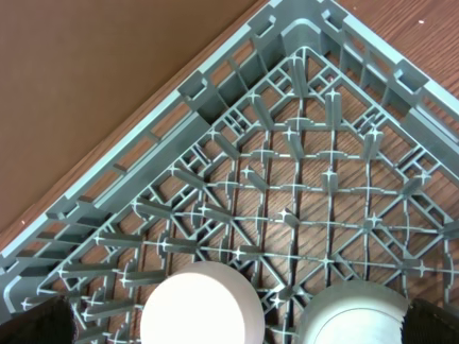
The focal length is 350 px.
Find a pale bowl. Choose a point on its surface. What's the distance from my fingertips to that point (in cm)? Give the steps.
Where the fingertips would meet: pixel (236, 316), depth ≈ 9.5 cm
Pale bowl: pixel (204, 325), depth ≈ 30.1 cm
Ahead = object depth − fingertip depth = 30.1 − 9.5 = 20.6 cm
Right of the fingertips ≈ -2.8 cm
Down from the fingertips ≈ 8.4 cm
Straight-line distance = √(ahead² + right² + down²) = √(20.6² + (-2.8)² + 8.4²) = 22.4 cm
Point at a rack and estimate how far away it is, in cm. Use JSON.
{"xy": [114, 191], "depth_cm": 39.6}
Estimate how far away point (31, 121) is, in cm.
39.2
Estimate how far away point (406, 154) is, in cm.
35.9
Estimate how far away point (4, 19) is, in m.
0.297
